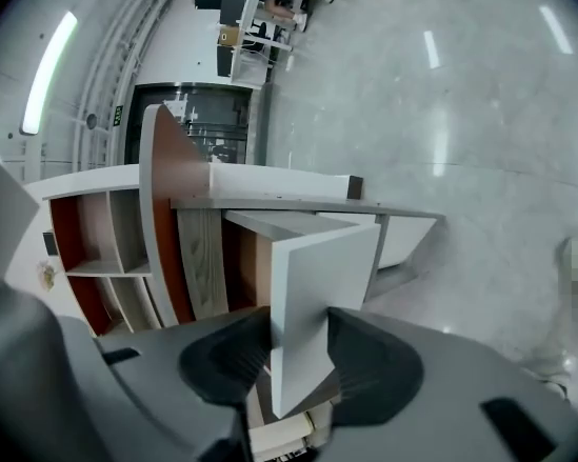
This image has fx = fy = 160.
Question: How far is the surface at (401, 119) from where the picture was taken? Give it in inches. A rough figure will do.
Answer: 20

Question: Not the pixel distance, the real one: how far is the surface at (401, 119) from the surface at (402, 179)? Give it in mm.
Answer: 269

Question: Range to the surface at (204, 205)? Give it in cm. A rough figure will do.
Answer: 16

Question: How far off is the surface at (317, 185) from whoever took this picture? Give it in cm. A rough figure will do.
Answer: 64

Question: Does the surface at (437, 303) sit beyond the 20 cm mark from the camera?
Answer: yes

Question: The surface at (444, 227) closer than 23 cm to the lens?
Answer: no

